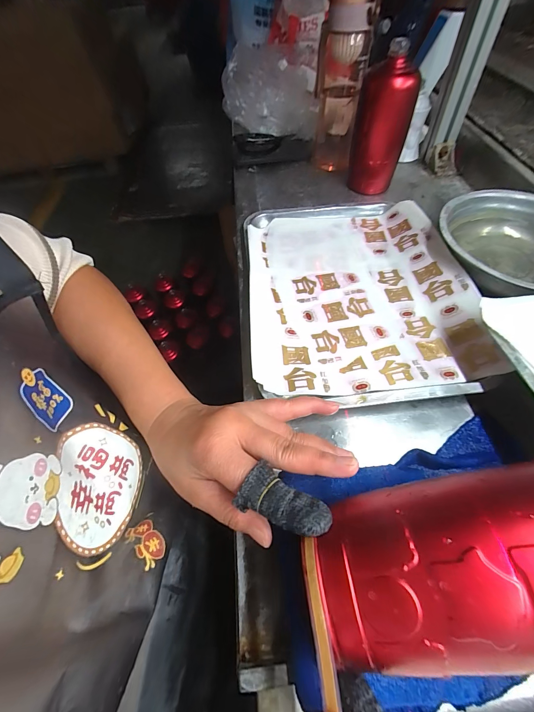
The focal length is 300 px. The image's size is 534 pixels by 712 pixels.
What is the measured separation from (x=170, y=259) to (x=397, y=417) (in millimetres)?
1644

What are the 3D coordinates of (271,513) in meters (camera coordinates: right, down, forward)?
(0.003, 0.090, 0.174)

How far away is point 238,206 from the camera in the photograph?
1.669 ft

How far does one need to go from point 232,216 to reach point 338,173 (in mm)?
942

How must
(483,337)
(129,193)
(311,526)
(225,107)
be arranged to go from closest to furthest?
(311,526), (483,337), (225,107), (129,193)

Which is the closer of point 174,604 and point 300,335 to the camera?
point 174,604

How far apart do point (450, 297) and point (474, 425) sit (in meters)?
0.156

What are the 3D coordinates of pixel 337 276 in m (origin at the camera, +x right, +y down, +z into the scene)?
(0.099, -0.110, 0.403)

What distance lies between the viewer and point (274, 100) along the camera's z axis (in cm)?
63.3

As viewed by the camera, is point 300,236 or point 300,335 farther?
point 300,236

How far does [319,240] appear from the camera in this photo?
44.9 cm

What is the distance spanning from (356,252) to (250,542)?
0.384 meters

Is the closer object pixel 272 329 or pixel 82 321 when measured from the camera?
pixel 82 321

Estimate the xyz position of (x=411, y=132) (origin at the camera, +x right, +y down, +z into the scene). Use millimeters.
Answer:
(270, -417, 534)

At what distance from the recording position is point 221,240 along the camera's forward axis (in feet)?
4.810

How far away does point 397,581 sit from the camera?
138 millimetres

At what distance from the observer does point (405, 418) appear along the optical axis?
29.8 centimetres

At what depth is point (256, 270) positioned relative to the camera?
0.404 metres

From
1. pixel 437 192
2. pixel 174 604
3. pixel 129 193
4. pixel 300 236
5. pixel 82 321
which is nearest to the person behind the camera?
pixel 174 604

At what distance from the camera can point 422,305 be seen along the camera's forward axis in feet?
1.197

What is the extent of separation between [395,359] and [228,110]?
687mm

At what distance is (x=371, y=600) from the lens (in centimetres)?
14.0

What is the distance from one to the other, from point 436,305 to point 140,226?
66.20 inches
